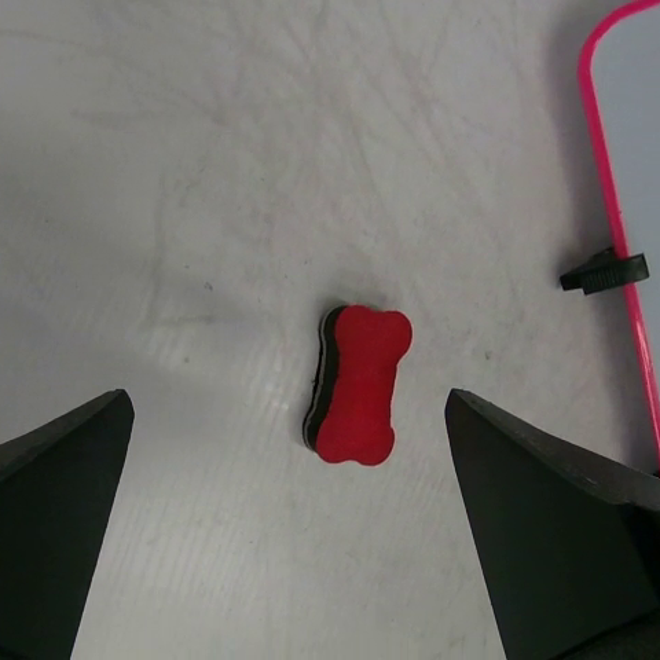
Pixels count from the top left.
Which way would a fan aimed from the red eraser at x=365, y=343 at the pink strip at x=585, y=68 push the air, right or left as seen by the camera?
Right.
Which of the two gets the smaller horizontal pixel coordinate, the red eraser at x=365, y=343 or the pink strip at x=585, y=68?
The red eraser.
